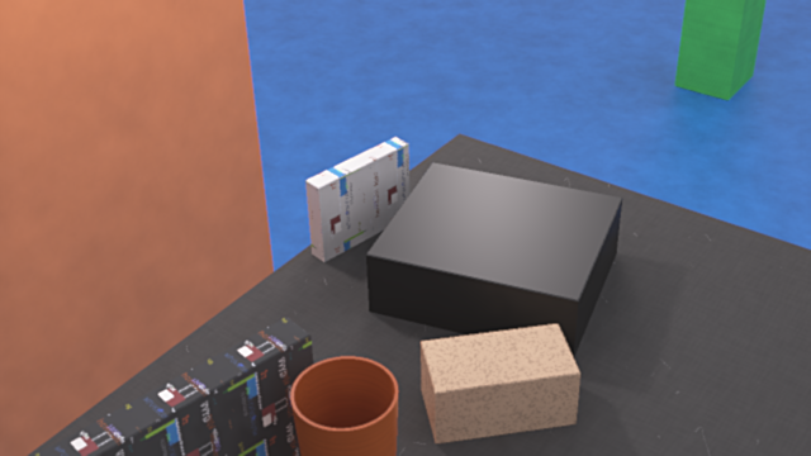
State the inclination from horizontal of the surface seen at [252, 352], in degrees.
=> around 0°
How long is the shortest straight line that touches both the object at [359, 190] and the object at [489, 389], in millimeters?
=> around 169 millimetres
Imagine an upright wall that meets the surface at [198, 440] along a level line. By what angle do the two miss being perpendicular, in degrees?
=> around 90°
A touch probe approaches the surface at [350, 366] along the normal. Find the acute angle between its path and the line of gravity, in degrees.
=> around 88°
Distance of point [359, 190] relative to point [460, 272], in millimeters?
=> around 139 millimetres
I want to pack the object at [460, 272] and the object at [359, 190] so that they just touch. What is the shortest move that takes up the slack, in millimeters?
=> around 18 millimetres
